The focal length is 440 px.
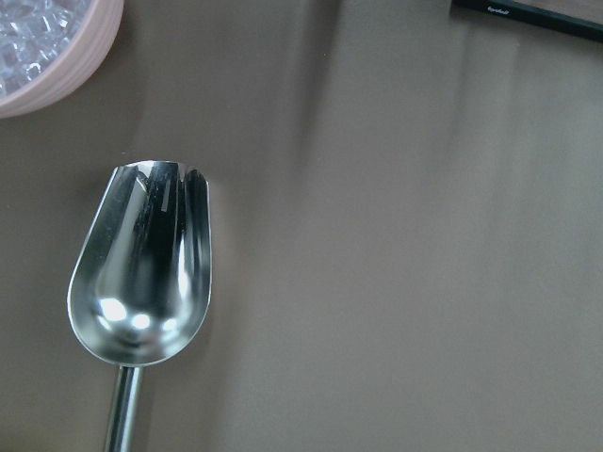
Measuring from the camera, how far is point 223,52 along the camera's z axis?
33.1cm

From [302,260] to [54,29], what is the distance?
226mm

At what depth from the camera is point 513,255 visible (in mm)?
334

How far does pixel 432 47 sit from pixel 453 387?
26.1 cm

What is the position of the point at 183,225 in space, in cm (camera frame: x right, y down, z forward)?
(-8.6, 0.1, 31.4)

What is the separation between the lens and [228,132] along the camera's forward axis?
0.33m

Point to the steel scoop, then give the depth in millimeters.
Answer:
(141, 272), 310 millimeters

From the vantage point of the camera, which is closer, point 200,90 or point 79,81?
point 79,81

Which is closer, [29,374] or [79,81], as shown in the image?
[79,81]

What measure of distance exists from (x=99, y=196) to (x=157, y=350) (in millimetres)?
128

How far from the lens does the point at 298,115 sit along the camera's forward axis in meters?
0.33

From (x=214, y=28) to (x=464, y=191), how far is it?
0.747ft

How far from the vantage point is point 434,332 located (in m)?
0.34

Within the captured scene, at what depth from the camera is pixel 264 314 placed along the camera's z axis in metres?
0.34

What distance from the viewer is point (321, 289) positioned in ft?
1.10

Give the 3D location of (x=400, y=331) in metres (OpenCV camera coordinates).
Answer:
(0.076, 0.083, 0.336)

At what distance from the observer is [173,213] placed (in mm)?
315
